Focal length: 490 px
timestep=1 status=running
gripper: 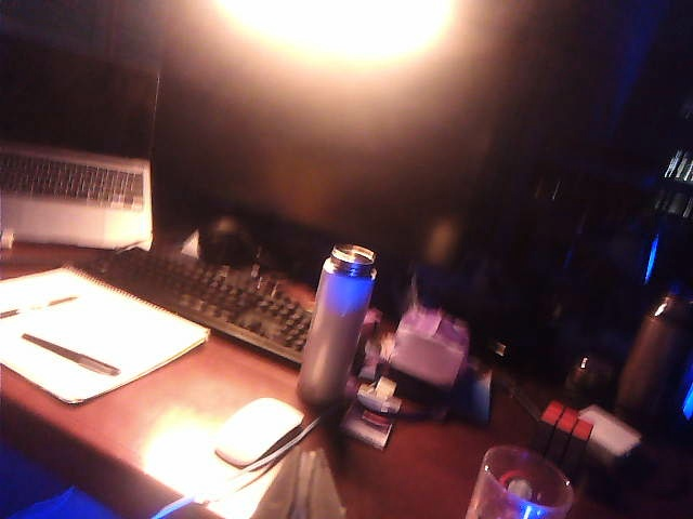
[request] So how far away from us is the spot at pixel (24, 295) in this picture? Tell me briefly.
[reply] About 710mm from the camera.
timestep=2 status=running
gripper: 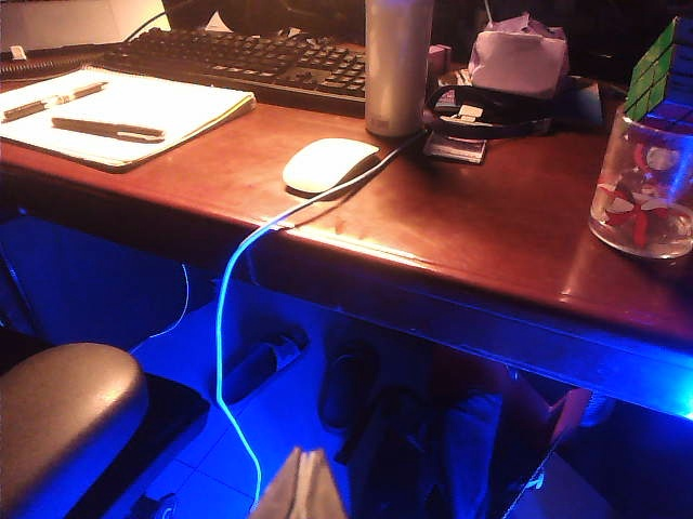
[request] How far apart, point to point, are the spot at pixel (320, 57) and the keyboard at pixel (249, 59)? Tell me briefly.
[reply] Roughly 99mm.
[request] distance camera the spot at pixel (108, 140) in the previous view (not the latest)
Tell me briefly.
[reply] Depth: 1090mm.
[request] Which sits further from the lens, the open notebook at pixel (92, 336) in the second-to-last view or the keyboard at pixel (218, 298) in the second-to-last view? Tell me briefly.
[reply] The keyboard, it's more distant.
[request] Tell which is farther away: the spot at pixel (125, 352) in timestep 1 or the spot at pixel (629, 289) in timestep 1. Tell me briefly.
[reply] That's the spot at pixel (629, 289) in timestep 1.
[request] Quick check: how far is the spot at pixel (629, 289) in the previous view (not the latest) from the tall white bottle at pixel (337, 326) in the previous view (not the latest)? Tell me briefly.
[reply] Approximately 591mm.
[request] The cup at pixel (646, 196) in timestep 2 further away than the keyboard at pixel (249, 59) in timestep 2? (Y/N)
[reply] N
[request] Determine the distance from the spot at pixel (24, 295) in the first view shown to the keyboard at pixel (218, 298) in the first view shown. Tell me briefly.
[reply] Just about 269mm.
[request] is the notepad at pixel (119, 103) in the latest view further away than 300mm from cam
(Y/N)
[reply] Y
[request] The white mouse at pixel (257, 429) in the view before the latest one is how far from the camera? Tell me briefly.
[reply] Somewhere near 546mm.
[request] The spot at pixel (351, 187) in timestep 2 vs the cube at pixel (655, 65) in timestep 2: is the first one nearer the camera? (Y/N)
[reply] N
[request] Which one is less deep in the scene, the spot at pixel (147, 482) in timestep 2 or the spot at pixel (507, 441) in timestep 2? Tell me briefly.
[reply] The spot at pixel (147, 482) in timestep 2.
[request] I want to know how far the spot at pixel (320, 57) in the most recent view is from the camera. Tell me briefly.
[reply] 678mm or so.
